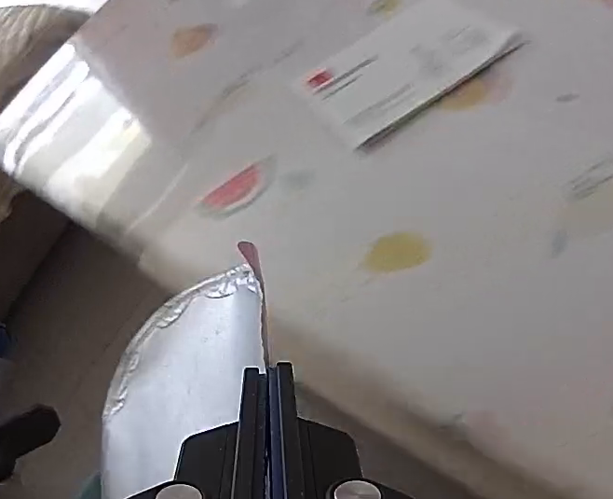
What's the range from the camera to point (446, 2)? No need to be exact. around 411 mm
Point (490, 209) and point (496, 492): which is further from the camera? point (490, 209)
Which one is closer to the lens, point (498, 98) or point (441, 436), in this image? point (441, 436)
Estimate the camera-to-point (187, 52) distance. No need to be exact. around 526 mm
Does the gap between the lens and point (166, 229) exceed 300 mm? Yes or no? yes
